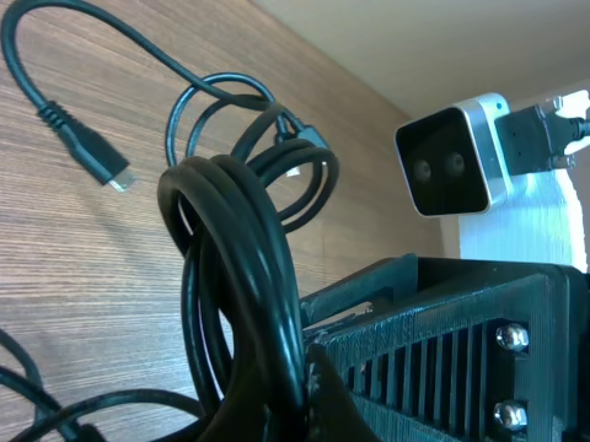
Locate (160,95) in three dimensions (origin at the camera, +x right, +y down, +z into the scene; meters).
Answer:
(-0.131, -0.123, 0.389)

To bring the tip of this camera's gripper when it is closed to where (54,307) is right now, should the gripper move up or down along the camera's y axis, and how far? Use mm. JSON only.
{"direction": "down", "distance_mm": 28}

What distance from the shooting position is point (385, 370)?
102 mm

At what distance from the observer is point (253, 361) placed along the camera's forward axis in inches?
2.94

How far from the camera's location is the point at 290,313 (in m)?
0.075

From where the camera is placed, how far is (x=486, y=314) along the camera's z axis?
10.8cm

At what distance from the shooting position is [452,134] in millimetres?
150

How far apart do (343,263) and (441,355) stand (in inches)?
18.63

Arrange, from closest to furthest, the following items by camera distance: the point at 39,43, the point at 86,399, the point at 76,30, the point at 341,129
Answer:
the point at 86,399
the point at 39,43
the point at 76,30
the point at 341,129

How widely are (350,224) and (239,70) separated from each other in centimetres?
27.5

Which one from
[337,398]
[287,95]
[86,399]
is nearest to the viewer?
[337,398]

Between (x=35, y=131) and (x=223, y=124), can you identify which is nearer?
(x=35, y=131)

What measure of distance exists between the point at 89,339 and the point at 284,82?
1.328 ft

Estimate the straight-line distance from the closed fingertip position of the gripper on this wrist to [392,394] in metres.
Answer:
0.029

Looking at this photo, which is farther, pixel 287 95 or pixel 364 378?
pixel 287 95

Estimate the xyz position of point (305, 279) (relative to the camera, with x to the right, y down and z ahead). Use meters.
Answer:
(0.013, 0.074, 0.504)

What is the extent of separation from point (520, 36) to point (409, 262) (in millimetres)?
667

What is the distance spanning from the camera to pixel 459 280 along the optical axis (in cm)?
11.9

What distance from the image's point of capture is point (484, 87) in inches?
31.02

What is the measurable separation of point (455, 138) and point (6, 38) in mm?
325

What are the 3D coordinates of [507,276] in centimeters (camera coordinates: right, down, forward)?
(6.0, 1.6, 11.2)

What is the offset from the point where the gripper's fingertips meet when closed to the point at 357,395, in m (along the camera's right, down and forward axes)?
(0.016, 0.010, 0.004)

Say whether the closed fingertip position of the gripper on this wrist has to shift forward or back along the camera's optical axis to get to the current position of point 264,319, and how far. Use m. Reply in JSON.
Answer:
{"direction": "back", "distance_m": 0.024}

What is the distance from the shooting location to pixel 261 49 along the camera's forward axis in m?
0.525

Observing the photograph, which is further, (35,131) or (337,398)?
(35,131)

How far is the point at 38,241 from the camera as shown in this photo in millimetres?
284

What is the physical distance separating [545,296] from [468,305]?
2.2 centimetres
